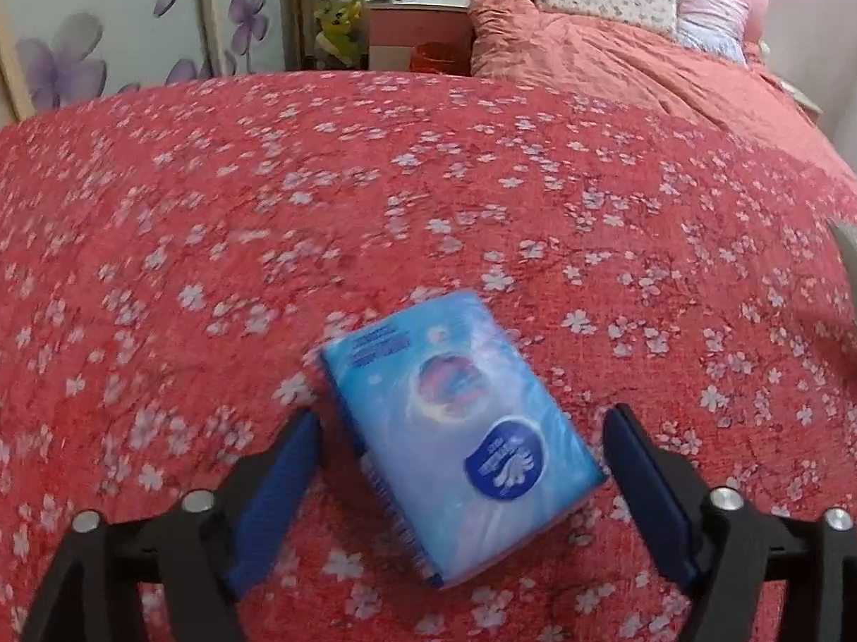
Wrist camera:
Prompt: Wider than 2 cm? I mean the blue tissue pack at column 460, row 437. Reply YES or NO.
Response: YES

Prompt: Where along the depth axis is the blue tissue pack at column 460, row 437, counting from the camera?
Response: 4.0 in

